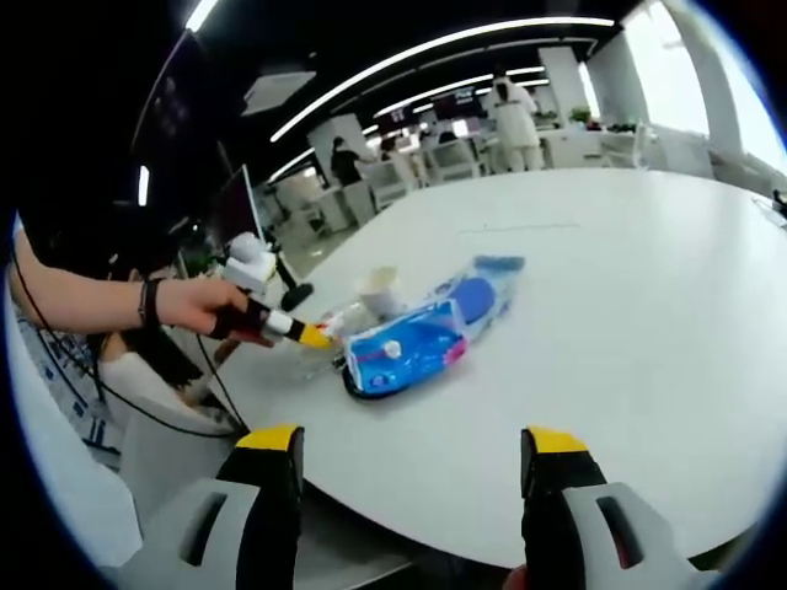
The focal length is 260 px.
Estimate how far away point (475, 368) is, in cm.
28.1
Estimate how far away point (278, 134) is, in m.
3.58
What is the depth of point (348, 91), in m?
3.32
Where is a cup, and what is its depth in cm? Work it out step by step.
Location: (384, 307)
Edge pixels: (359, 298), (398, 290)
Apparent size = √((398 − 359)² + (298 − 290)²) = 40 px
Real size ≈ 5.3 cm
Distance from the camera = focal length × real size ÷ apparent size = 260 × 5.3 ÷ 40 = 34.5 cm
